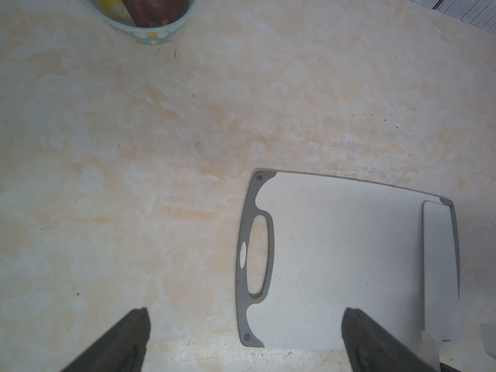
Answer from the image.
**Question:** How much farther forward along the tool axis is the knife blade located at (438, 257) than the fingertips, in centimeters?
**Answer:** 17.4 centimeters ahead.

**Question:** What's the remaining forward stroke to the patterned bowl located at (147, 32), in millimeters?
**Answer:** Approximately 178 millimeters.

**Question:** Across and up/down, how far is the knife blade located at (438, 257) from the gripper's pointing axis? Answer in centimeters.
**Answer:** In the gripper's own frame, pointing the fingers straight at the knife blade located at (438, 257) calls for a shift of 30.2 centimeters right and 13.3 centimeters down.

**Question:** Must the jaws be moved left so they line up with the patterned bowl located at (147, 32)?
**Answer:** yes

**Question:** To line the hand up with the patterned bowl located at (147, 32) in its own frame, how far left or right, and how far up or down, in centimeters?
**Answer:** The gripper should go 8.5 centimeters left and 12.6 centimeters up.

